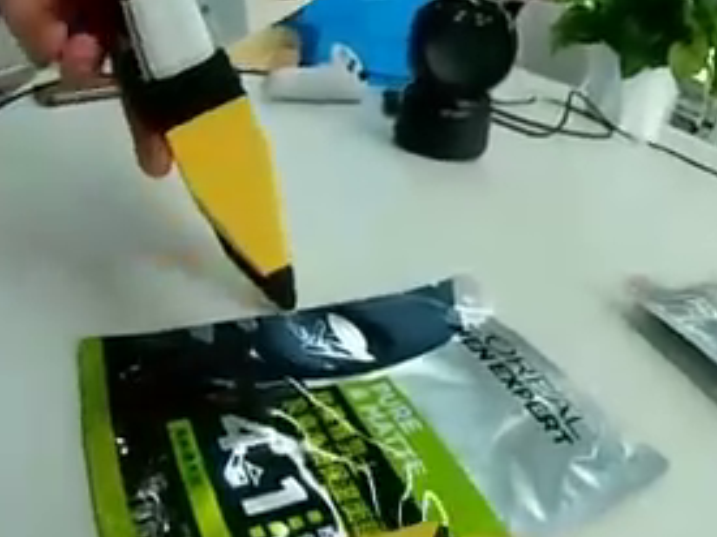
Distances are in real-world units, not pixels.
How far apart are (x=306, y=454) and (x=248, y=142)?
0.307ft

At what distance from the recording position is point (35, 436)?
0.445 ft

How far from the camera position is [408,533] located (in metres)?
0.102

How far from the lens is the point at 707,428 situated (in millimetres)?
169

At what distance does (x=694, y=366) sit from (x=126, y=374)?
22.5 cm

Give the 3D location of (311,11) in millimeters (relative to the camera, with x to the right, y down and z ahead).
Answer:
(-69, -315, 633)

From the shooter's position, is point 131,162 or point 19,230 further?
point 131,162

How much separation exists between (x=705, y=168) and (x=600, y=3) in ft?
0.951

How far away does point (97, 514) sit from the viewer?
117mm

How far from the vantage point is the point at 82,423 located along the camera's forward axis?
0.143 meters

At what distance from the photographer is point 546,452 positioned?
152 mm

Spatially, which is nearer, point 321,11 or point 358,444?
point 358,444

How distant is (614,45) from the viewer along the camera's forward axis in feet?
2.359

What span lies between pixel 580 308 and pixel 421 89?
253 mm

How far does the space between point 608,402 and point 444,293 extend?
3.13 inches

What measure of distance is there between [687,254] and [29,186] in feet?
1.405

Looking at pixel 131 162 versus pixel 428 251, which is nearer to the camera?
pixel 428 251

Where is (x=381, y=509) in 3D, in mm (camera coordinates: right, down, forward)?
(4, 60, 129)

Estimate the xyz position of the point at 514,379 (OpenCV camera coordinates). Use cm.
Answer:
(5.3, 3.8, 18.1)

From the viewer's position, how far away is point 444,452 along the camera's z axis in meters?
0.149

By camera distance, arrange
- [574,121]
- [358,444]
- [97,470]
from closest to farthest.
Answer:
[97,470]
[358,444]
[574,121]

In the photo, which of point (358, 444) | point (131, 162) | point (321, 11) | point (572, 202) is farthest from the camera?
point (321, 11)

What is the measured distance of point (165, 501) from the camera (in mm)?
122
